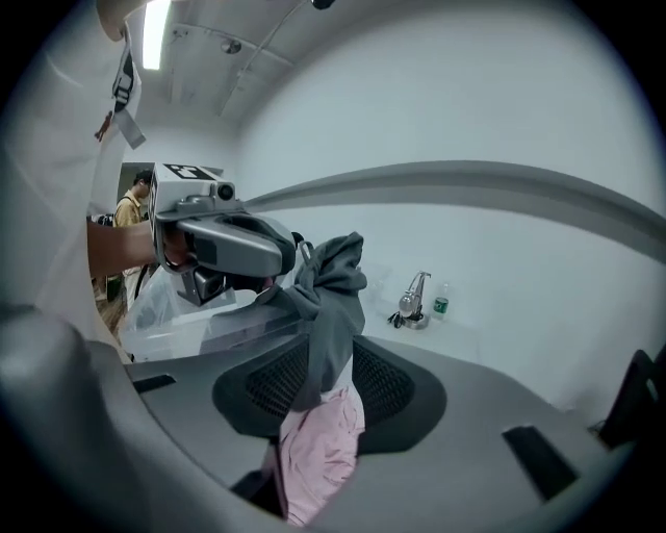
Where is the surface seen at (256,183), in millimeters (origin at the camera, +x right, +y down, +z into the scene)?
(-838, -911, 1637)

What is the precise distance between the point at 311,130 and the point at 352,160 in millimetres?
520

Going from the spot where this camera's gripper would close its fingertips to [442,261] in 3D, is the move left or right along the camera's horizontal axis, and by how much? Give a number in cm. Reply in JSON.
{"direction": "right", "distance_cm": 56.2}

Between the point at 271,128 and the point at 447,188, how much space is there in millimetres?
1796

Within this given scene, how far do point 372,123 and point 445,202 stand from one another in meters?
0.559

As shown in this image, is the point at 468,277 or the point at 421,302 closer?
the point at 468,277

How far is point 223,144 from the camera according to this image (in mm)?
2035

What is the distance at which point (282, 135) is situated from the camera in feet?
4.006

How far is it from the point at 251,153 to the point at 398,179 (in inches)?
77.45

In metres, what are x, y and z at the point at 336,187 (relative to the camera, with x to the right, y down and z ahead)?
(0.058, -0.529, 1.066)

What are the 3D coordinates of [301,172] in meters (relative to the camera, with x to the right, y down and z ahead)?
(-0.204, -0.671, 1.080)

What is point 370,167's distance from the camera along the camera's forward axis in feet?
2.324

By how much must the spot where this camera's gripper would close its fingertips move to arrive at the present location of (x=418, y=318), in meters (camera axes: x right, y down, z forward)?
(0.434, 0.213, 0.556)

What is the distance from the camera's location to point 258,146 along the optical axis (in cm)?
156.6

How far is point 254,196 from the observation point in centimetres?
168.4

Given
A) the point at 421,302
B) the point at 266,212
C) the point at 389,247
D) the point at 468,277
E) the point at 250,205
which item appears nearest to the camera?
the point at 468,277

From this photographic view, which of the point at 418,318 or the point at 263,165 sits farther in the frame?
the point at 263,165

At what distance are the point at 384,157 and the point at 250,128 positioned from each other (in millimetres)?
2319

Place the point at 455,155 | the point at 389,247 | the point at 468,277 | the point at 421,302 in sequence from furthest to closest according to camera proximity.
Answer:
1. the point at 389,247
2. the point at 421,302
3. the point at 468,277
4. the point at 455,155

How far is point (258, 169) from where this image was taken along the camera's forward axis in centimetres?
157.8

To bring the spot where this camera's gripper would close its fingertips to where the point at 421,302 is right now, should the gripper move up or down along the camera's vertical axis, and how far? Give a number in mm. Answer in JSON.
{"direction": "down", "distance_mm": 163}

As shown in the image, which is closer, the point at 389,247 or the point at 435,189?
the point at 435,189

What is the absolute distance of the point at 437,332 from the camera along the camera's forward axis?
1.928 ft

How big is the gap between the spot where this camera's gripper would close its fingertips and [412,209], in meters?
0.841

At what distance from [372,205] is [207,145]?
293.3 centimetres

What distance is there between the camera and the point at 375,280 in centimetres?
94.6

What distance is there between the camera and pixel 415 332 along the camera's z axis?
0.602 m
